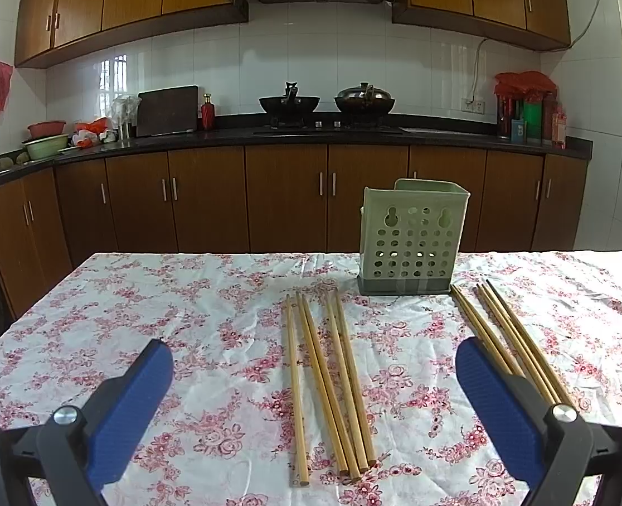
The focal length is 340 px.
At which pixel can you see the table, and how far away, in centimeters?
(161, 307), 41.6 centimeters

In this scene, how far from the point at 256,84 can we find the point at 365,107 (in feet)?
2.445

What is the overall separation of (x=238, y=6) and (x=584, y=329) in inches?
80.22

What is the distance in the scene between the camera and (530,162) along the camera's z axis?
1.512 m

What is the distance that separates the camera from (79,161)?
1.505 metres

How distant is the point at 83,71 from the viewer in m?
1.827

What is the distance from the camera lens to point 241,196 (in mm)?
1592

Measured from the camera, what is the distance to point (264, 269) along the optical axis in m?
0.527

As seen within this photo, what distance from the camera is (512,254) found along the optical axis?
1.887 feet

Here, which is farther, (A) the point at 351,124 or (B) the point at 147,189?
(A) the point at 351,124

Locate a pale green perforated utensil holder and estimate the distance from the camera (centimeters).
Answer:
(407, 239), 42.0 centimeters

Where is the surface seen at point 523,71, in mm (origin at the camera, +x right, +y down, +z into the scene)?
(1496, -1273, 1821)

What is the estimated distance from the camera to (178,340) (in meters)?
0.356

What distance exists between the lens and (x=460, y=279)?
0.492m

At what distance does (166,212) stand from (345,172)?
90.4 cm

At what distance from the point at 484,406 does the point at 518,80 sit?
236.8 centimetres

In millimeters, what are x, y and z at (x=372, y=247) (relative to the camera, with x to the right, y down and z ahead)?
(77, -7, 428)

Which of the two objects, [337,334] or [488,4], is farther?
[488,4]

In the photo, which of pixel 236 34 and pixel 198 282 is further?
pixel 236 34
